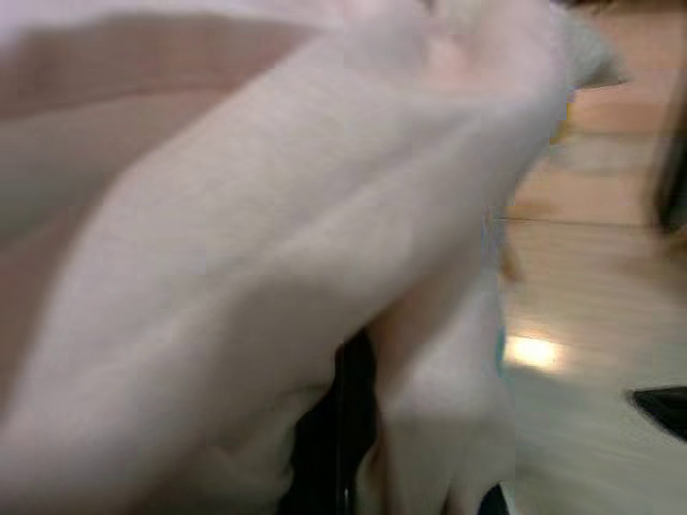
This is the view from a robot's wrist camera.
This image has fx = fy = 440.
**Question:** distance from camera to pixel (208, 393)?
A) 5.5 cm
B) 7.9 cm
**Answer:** B

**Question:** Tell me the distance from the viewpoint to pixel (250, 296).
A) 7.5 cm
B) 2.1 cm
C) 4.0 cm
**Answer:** A

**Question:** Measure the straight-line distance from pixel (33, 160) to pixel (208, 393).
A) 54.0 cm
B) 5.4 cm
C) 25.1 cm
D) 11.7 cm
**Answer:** B

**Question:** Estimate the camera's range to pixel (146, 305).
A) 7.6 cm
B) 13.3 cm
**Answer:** A

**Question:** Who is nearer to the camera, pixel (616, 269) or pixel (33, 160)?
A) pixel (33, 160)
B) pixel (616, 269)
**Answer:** A

